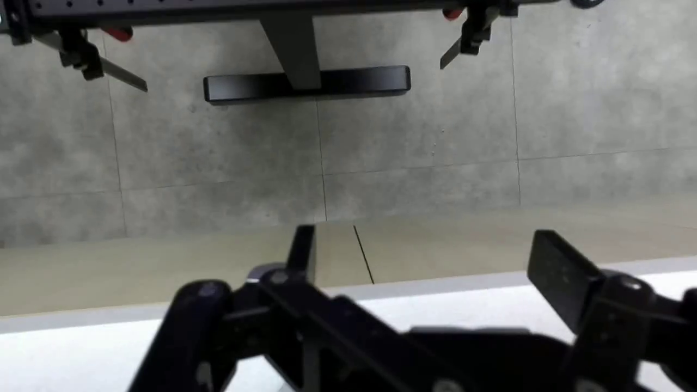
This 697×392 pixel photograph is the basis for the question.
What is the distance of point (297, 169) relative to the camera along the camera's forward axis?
1.224 metres

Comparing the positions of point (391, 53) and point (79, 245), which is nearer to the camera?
point (79, 245)

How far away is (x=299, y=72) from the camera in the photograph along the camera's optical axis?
0.934 m

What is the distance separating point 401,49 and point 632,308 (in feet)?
3.995

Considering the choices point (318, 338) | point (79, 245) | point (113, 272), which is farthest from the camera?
point (79, 245)

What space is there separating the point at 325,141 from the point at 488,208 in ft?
1.794

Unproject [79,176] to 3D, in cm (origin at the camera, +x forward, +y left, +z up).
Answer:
(119.9, 81.5, 6.5)

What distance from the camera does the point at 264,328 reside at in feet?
0.371

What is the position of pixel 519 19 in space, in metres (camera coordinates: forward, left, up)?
(1.232, -0.518, 0.551)

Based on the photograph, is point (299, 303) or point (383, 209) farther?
point (383, 209)

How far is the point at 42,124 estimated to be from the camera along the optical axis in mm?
1187

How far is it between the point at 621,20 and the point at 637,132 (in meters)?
0.351

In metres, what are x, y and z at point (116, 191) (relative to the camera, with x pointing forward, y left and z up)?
(1.205, 0.707, 0.018)

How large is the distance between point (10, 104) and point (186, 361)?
58.93 inches

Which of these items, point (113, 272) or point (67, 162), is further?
point (67, 162)

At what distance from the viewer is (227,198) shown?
122.0cm

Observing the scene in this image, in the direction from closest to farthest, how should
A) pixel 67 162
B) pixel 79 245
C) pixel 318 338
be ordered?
1. pixel 318 338
2. pixel 79 245
3. pixel 67 162

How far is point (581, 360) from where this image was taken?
7.6 cm

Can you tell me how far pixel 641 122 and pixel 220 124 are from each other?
1.305m

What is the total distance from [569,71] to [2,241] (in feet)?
5.913

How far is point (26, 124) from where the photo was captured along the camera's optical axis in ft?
3.888

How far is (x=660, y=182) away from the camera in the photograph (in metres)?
1.266

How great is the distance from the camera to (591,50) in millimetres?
1245
